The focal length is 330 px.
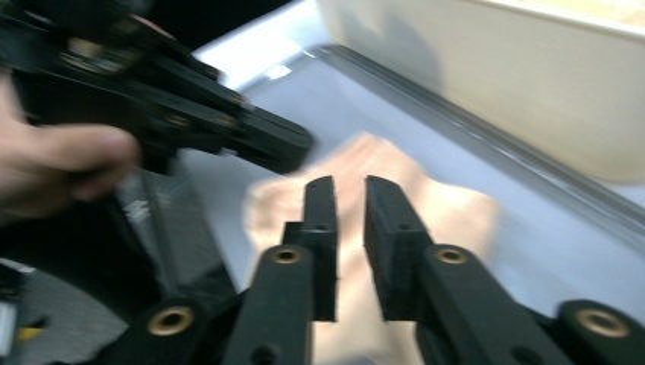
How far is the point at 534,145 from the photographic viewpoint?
6.84 inches

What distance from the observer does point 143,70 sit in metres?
0.160

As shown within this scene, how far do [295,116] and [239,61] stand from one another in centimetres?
13.2

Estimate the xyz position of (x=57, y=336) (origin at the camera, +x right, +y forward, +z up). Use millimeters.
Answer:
(-808, 1003, -473)

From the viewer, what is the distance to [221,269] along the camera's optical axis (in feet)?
0.604

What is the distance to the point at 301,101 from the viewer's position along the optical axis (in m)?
0.268

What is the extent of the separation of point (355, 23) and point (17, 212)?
0.248m

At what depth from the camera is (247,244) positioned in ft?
0.625

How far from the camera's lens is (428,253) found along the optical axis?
0.226 ft

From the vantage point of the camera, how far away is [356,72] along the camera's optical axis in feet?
0.898

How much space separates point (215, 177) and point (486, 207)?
174mm

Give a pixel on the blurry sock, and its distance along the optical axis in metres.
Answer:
[457,221], 0.152 metres

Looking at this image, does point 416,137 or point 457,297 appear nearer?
point 457,297

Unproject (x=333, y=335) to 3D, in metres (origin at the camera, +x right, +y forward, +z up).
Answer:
(0.004, 0.117, -0.054)

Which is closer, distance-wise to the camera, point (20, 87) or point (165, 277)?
point (20, 87)

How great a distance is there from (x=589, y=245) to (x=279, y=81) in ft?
0.818

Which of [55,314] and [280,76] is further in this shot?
[55,314]

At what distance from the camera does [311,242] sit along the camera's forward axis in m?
0.075
